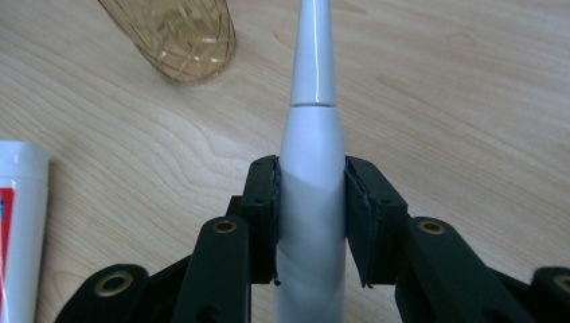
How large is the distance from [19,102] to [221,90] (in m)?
0.176

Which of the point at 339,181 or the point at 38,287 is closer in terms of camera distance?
the point at 339,181

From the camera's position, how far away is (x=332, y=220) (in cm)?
9.2

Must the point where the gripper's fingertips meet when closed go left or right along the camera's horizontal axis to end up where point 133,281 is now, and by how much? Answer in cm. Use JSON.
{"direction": "left", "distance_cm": 3.8}

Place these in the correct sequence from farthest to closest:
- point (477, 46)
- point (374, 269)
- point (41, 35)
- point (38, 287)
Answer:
point (41, 35) → point (477, 46) → point (38, 287) → point (374, 269)

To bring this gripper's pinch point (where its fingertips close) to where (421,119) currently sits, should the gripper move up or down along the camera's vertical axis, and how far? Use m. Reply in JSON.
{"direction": "up", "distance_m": 0.034}

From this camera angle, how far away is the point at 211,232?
0.068m

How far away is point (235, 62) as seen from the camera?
23.0 centimetres

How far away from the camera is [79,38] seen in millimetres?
264

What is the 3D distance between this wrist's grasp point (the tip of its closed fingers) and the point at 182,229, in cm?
11.1

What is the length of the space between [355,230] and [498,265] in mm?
122

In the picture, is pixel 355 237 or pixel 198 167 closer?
pixel 355 237

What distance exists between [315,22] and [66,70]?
0.842 feet

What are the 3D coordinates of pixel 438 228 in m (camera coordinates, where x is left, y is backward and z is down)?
(-0.037, -0.070, 0.016)

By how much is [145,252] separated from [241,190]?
0.071 meters

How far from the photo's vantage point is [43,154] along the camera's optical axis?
200 millimetres

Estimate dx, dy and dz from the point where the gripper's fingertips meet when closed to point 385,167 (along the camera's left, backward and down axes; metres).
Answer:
(-0.055, -0.071, -0.003)

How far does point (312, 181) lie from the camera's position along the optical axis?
0.296 feet

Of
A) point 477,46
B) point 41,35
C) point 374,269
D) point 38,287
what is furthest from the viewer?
point 41,35

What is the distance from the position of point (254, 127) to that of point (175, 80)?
0.077m

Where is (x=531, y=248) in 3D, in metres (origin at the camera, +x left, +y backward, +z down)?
(-0.134, -0.157, 0.047)

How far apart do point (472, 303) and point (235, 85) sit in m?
0.203

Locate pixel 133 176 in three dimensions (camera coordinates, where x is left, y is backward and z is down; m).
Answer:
(0.106, -0.204, 0.011)

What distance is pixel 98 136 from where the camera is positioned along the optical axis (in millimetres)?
221

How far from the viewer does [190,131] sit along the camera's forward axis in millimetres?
212

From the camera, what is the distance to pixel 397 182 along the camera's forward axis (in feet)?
0.589

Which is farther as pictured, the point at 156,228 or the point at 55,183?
the point at 55,183
